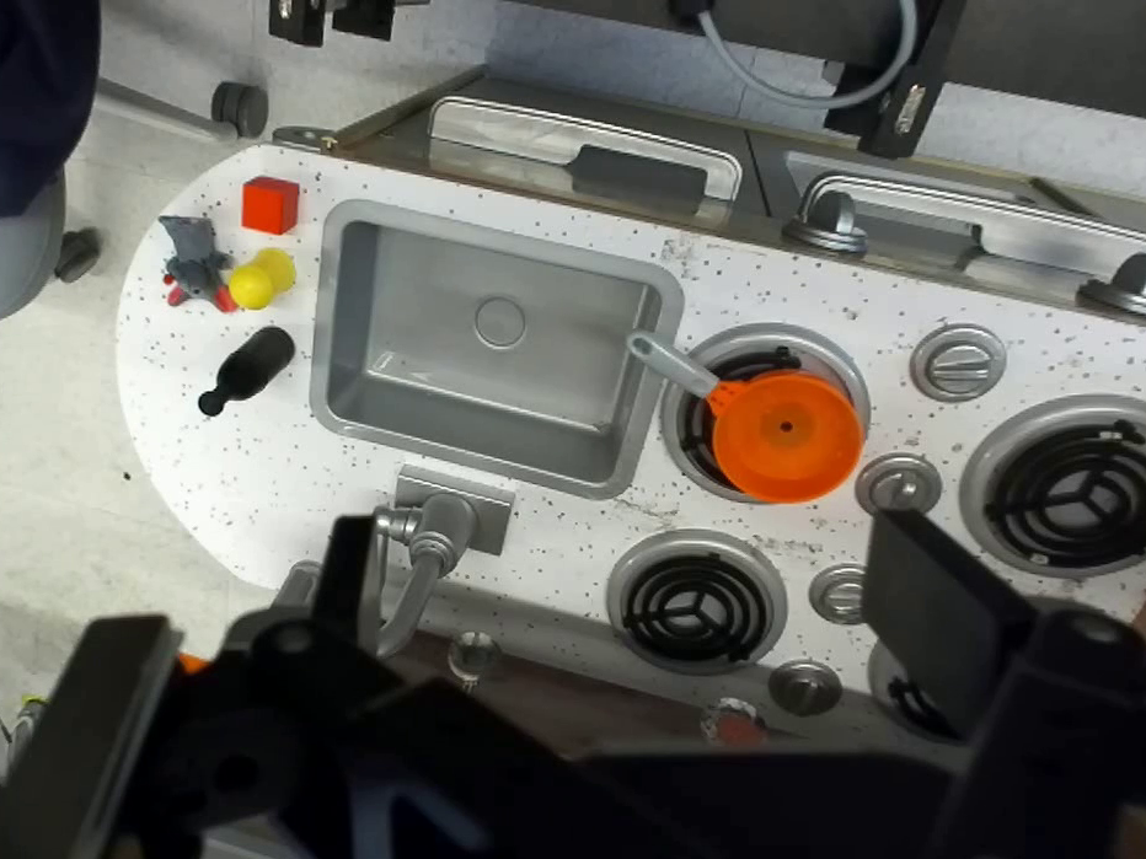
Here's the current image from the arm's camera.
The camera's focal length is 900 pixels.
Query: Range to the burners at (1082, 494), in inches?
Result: 22.6 in
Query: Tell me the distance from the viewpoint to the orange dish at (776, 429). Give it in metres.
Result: 0.593 m
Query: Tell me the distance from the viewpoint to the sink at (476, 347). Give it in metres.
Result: 0.713 m
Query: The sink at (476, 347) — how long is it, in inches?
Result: 9.9 in
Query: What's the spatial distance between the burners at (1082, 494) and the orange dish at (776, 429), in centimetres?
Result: 19.4 cm
